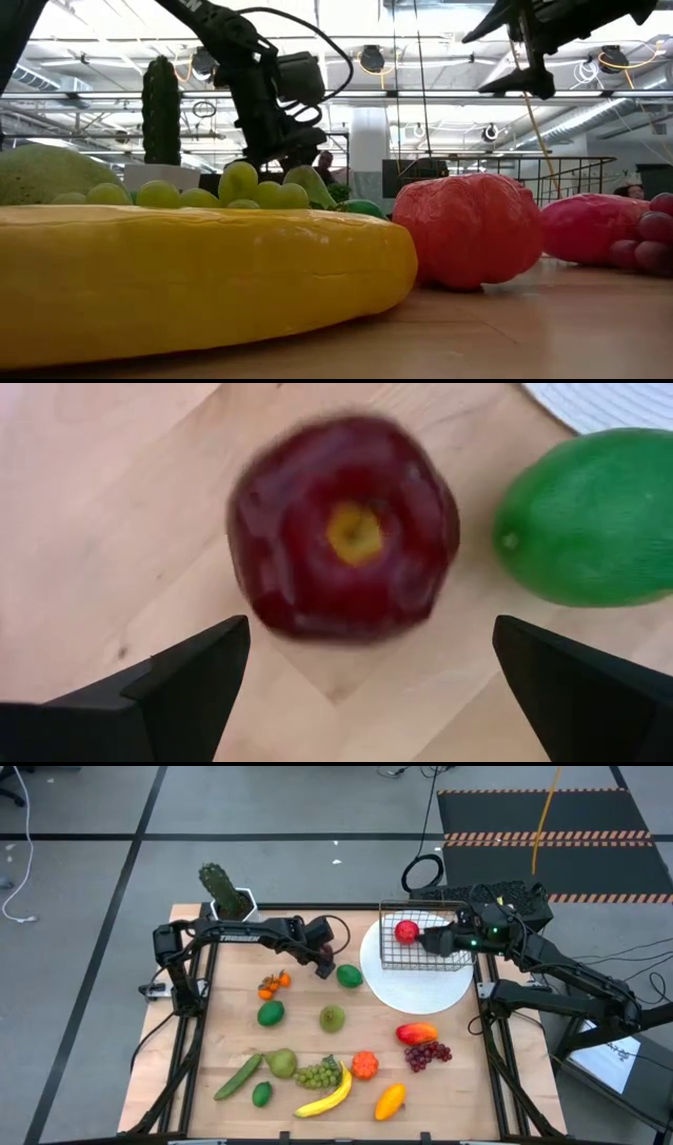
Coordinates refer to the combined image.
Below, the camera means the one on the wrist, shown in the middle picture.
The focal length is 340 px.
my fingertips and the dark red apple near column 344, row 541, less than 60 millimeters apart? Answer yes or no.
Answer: yes
